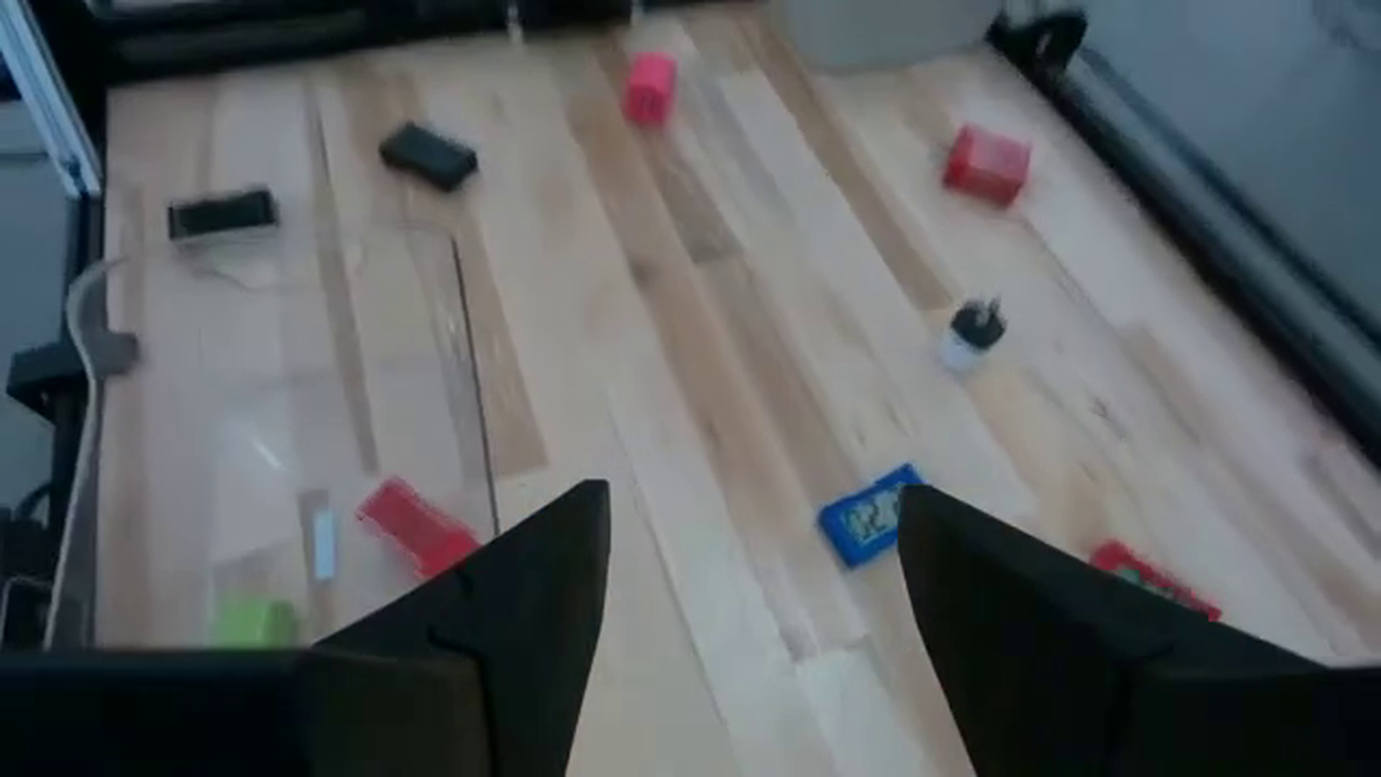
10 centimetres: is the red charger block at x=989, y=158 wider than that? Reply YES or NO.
NO
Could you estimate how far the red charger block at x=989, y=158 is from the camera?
about 52.9 centimetres
